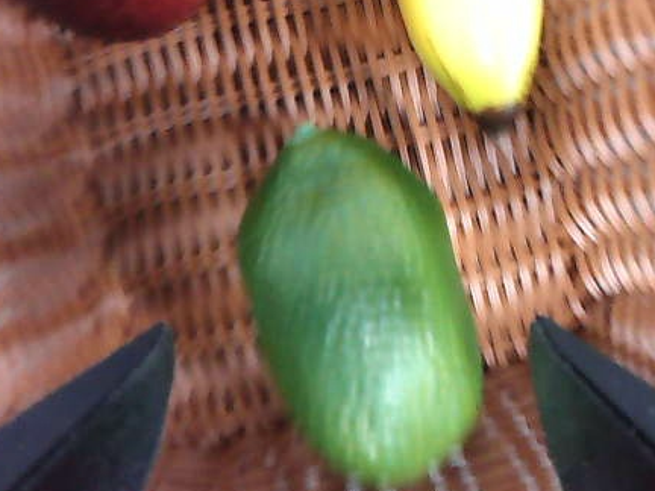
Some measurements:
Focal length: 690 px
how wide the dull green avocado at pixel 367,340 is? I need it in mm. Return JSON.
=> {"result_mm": 49}
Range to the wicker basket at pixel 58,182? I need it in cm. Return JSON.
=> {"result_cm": 18.8}
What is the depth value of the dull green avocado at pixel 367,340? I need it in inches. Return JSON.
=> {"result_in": 5.9}
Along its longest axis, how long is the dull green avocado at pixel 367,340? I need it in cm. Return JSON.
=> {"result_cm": 8.8}
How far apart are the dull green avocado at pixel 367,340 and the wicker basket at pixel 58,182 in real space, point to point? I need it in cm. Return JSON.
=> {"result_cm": 9.8}
